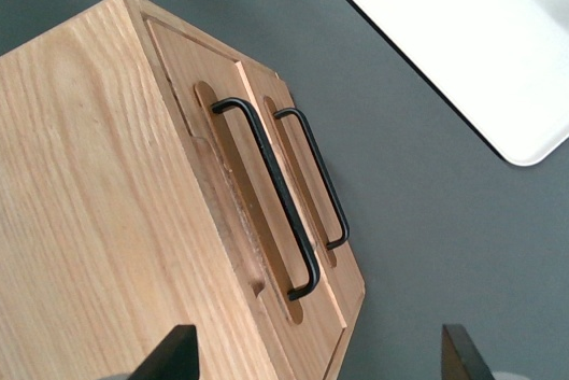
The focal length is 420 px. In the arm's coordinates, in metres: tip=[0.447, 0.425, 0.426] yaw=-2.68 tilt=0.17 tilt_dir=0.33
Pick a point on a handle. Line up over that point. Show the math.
Handle: at (223, 106)
Spot straight below the gripper: (389, 194)
Error right in the image ~ -0.111 m
Error up in the image ~ 0.101 m
Image right, in the arm's axes = (cos(yaw), sin(yaw)) = (cos(-2.68), sin(-2.68)) = (-0.895, -0.445)
Image up, in the arm's axes = (-sin(yaw), cos(yaw)) = (0.445, -0.895)
Move = error right * image right + error up * image up = -0.111 * (-0.895, -0.445) + 0.101 * (0.445, -0.895) = (0.144, -0.041) m
New position = tip + move = (0.447, 0.425) + (0.144, -0.041) = (0.591, 0.384) m
Distance to move = sqrt(0.144**2 + (-0.041)**2) = 0.150 m
Already lined up (within 0.02 m)? 0.150 >= 0.02, so no
